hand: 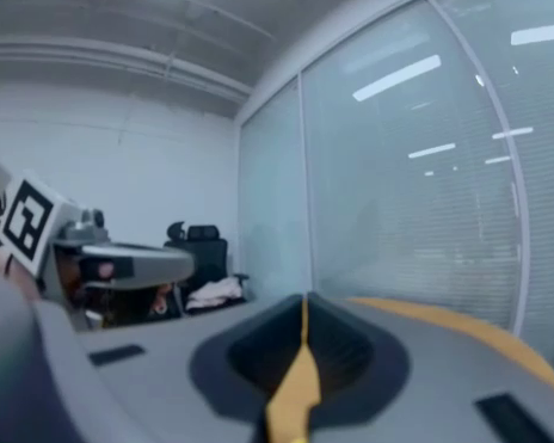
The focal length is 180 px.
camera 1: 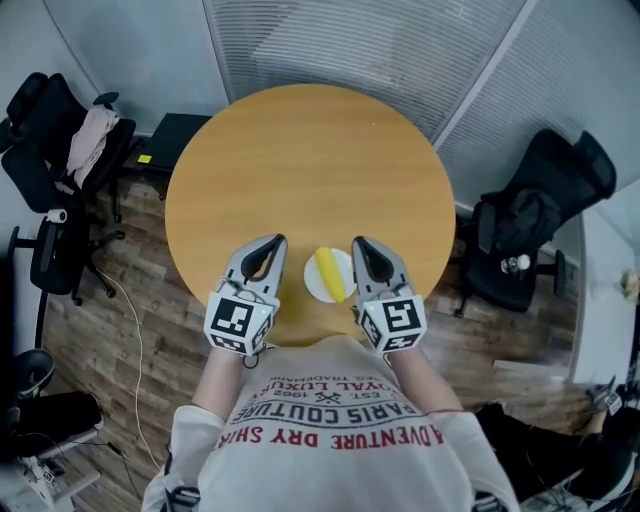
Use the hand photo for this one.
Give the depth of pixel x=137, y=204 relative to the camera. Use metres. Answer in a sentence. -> The camera is 1.61 meters from pixel x=137, y=204.
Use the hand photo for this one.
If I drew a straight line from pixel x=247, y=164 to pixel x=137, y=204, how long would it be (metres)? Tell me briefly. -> Roughly 1.20 meters in a straight line.
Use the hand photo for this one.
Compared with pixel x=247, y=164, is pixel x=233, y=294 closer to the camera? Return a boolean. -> true
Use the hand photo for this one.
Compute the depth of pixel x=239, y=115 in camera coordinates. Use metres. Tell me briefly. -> Roughly 2.13 meters from the viewpoint.
